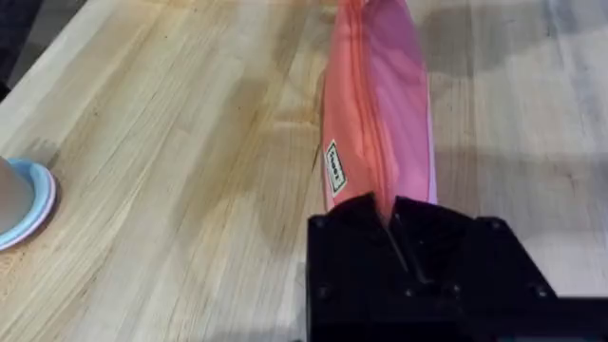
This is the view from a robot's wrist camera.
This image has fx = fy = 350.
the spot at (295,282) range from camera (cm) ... 24.8
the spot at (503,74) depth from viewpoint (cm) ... 34.6
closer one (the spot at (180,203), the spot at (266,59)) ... spot at (180,203)
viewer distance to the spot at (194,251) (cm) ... 26.0
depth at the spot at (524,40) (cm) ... 37.1
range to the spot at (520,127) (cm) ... 31.3
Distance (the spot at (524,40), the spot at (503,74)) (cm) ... 6.3
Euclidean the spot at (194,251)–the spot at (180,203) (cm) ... 4.3
